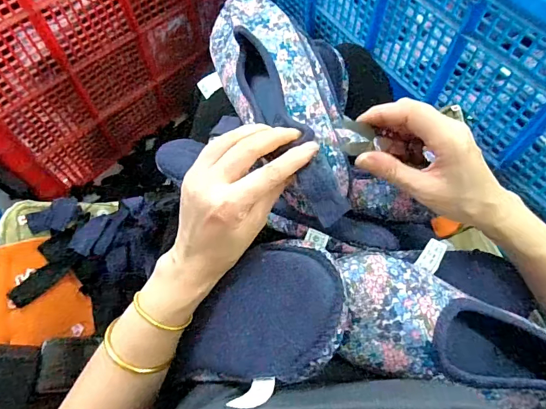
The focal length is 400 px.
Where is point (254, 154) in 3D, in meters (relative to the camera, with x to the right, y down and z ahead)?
(-0.013, -0.038, 0.290)

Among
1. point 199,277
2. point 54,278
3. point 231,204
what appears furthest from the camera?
point 54,278

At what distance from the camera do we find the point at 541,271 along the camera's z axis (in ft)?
1.07

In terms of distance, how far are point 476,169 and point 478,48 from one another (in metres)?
0.27

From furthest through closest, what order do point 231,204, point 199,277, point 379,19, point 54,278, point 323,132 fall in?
point 379,19 → point 54,278 → point 323,132 → point 199,277 → point 231,204

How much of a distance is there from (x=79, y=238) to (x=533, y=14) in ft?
1.94

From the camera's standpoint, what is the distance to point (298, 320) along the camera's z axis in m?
0.28

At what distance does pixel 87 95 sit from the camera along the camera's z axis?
2.773 ft

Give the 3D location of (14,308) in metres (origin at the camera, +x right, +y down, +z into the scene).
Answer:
(-0.290, 0.114, 0.474)

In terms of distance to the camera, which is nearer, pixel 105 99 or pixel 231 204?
pixel 231 204

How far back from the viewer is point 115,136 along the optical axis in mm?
981

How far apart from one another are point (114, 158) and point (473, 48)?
849 millimetres

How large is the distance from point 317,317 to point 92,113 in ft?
2.63

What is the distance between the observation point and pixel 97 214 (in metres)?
0.54

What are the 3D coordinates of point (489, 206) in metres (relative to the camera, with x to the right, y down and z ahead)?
(0.171, 0.000, 0.310)

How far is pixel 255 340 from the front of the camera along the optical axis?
0.964 ft

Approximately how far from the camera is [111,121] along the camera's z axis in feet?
3.10

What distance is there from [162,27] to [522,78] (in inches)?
28.26

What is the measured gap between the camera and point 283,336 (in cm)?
28.0

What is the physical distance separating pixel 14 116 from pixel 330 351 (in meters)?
0.76

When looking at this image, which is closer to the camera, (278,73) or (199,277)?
(199,277)

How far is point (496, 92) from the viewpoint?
0.50 meters

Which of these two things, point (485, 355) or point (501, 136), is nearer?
point (485, 355)
